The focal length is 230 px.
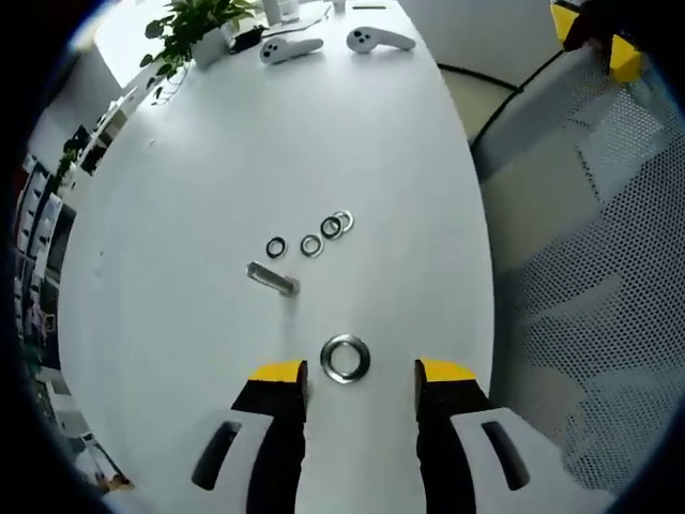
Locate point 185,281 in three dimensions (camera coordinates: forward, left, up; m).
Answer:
(0.183, 0.175, -0.021)

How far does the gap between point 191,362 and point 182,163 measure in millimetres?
275

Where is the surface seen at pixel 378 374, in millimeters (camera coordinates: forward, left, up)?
(151, -16, -83)

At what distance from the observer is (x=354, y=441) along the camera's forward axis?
13.5 centimetres

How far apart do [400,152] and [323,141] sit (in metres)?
0.083

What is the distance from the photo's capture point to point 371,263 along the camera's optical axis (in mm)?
176

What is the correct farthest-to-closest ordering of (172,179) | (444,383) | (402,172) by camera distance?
(172,179)
(402,172)
(444,383)

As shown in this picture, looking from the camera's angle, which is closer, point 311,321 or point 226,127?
point 311,321

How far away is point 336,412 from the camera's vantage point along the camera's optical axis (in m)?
0.144

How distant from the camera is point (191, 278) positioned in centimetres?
18.3

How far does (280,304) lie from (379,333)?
0.262ft

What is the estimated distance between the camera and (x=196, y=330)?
0.167 metres

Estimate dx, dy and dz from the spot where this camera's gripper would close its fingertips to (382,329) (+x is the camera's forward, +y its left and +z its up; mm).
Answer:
(37, -21, 0)

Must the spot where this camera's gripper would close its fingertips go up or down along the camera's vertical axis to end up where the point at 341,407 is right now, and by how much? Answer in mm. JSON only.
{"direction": "down", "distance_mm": 60}

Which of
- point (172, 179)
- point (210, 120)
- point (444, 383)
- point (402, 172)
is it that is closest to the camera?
point (444, 383)

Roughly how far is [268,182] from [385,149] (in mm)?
124

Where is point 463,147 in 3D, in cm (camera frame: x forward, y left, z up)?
(20.8, -11.8, 12.5)

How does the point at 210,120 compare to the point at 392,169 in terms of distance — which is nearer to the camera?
the point at 392,169

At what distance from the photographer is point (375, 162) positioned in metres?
0.206

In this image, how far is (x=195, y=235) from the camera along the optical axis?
19.7cm

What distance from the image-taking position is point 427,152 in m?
0.207

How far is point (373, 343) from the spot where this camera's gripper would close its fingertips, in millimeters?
38

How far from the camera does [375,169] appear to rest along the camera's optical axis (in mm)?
203

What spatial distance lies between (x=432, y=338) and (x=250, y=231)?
0.591ft

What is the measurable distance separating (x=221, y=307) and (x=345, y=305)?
11.3 cm

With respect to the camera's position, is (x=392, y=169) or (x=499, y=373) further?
(x=392, y=169)

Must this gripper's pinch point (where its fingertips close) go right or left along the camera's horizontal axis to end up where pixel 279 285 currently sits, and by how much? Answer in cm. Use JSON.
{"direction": "left", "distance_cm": 5.0}
